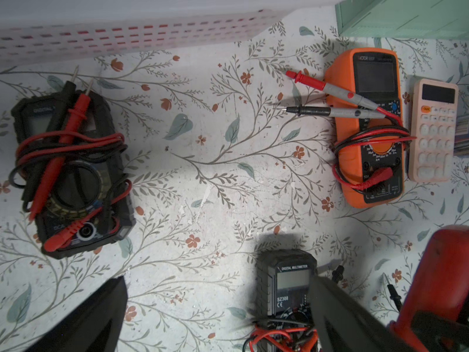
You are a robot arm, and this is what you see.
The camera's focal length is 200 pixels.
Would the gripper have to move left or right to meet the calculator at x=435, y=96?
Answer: The side of the gripper that the calculator is on is the right.
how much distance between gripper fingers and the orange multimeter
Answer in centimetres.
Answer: Straight-line range from the fingertips to the orange multimeter: 26.7 cm.
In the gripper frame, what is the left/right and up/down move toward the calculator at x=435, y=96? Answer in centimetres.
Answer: To center the calculator at x=435, y=96 on the tool axis, the gripper moves 32.6 cm to the right and 5.6 cm up.
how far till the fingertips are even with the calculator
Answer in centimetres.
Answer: Moving straight along its axis, the tool tip reaches the level of the calculator after 24.7 cm.
